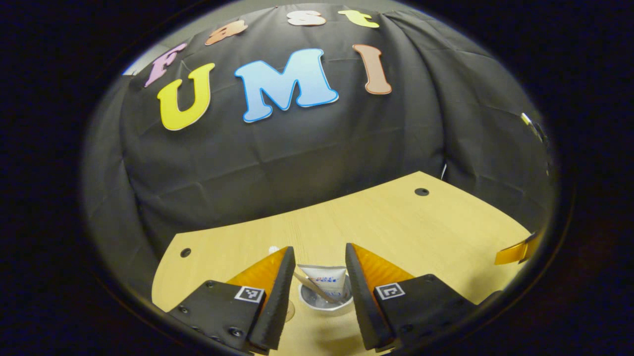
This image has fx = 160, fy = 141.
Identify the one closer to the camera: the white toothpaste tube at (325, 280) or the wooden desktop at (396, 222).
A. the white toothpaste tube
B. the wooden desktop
A. the white toothpaste tube
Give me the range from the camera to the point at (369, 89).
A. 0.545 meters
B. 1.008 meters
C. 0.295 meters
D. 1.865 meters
A. 0.545 meters
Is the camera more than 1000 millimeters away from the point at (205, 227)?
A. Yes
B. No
B. No
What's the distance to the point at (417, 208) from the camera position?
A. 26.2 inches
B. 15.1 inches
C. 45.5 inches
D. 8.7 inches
B. 15.1 inches
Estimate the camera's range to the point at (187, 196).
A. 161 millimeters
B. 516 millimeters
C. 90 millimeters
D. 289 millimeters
B. 516 millimeters
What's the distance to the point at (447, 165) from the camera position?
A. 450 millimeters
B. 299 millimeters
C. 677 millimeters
C. 677 millimeters
